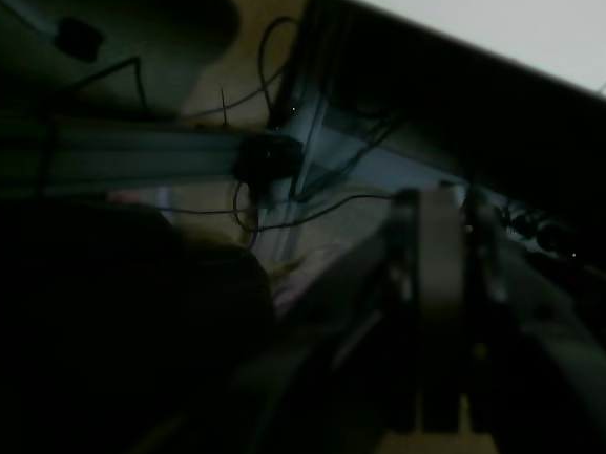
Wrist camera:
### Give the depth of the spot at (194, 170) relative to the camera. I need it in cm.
74.1 centimetres

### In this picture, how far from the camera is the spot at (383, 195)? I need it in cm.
91.6 centimetres

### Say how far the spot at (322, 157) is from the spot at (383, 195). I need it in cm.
12.0 centimetres

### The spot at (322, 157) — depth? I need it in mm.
957 millimetres

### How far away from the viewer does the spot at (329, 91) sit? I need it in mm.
941 millimetres

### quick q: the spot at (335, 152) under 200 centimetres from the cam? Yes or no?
Yes

